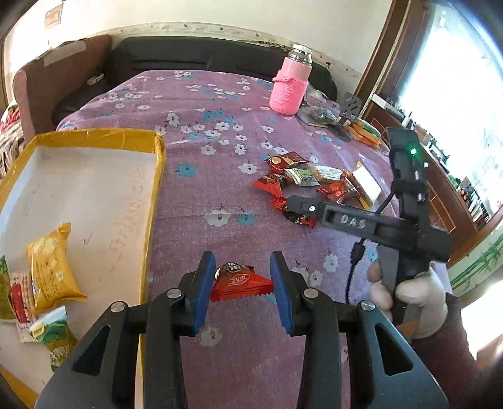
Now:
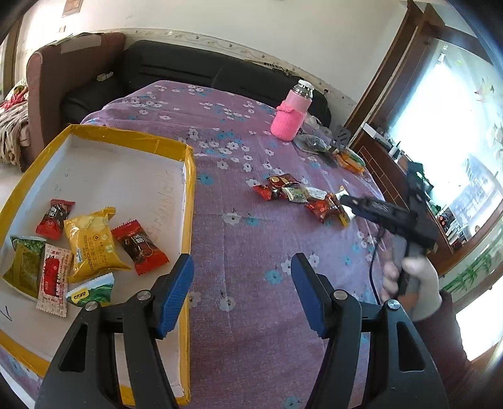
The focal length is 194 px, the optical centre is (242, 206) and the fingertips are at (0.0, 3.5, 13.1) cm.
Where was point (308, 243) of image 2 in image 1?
[322, 240]
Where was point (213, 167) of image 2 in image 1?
[196, 155]
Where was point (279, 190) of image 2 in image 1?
[281, 173]
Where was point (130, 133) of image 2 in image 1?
[95, 132]
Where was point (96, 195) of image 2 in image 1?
[60, 211]
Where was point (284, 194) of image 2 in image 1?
[288, 177]
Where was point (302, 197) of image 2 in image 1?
[312, 179]
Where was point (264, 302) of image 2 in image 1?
[262, 331]
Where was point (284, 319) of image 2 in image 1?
[288, 352]
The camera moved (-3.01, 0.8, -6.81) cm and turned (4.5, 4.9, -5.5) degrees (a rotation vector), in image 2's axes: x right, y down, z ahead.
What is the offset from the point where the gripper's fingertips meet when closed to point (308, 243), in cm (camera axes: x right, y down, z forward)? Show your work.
Same point in image 1: (322, 240)
Lens distortion: small
Without the rotation = (322, 240) rotated by (-4.5, -4.9, 5.5) degrees = (300, 261)
Disparity in y = 261 - 243 = 18 px
Pixels from centre = 261 - 206 = 55 px
Depth = (focal length * move down - pixels from centre * move ahead) / disparity = (194 * 0.8 - 55 * (-6.81)) / 18 = (155.2 - (-374.55)) / 18 = 529.75 / 18 = 29.4 cm
Right of the camera ≈ 10.5 cm
Down from the camera ≈ 5.9 cm
From the fingertips = (right, down, depth) - fingertips = (10.5, 5.9, 29.4) - (0.0, 3.5, 13.1) = (10.5, 2.4, 16.3) cm
Is that point where the fingertips would close? no
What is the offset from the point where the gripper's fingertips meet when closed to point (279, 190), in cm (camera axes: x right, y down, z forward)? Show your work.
Same point in image 1: (281, 173)
Lens distortion: small
Without the rotation = (281, 173) rotated by (-4.5, -4.9, 5.5) degrees = (266, 192)
Disparity in x = 266 - 279 = -13 px
Pixels from centre = 266 - 242 = 24 px
Depth = (focal length * move right - pixels from centre * move ahead) / disparity = (194 * (-3.01) - 24 * (-6.81)) / (-13) = (-583.94 - (-163.44)) / (-13) = -420.5 / (-13) = 32.3 cm
Right of the camera = (x - centre x) * depth / focal length = (279 - 242) * 32.3 / 194 = 6.2 cm
Down from the camera = (y - centre y) * depth / focal length = (190 - 206) * 32.3 / 194 = -2.7 cm
From the fingertips = (right, down, depth) - fingertips = (6.2, -2.7, 32.3) - (0.0, 3.5, 13.1) = (6.2, -6.2, 19.2) cm
Is that point where the fingertips would close? no
